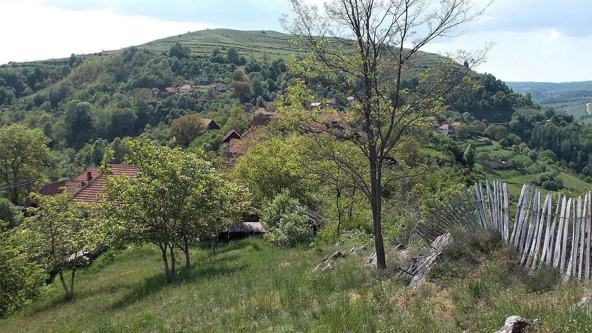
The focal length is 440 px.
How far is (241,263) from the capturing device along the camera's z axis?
19.7m

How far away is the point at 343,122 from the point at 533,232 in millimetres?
5941

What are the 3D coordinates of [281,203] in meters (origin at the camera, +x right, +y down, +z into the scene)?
(-0.84, 2.14, 26.28)

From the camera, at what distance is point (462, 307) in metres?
8.19

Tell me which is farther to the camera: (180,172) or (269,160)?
(269,160)

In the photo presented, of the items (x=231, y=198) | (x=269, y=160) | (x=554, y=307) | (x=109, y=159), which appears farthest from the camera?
(x=269, y=160)

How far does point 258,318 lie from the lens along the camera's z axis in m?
10.5

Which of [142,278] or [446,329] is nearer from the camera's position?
[446,329]

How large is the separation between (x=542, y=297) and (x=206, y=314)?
25.4 feet

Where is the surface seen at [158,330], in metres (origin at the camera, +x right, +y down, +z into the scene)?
(-3.40, 4.04, 11.25)

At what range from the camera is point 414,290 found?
985 cm

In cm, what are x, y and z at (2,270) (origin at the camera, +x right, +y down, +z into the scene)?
(-1311, 463, 2013)

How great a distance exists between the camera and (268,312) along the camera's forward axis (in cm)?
1073

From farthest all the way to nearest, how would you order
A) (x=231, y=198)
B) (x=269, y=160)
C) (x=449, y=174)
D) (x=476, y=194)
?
(x=449, y=174)
(x=269, y=160)
(x=231, y=198)
(x=476, y=194)

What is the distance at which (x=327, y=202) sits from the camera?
30.8 meters

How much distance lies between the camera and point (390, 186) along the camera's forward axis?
1602 inches

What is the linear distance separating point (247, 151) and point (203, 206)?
647 inches

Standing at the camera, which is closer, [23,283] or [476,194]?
[476,194]

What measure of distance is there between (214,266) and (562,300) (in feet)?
50.4

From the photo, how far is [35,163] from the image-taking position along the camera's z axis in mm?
59448

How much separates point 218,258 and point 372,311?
14870 mm

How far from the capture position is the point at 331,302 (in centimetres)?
1035

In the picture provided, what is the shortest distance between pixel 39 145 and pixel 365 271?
197 ft
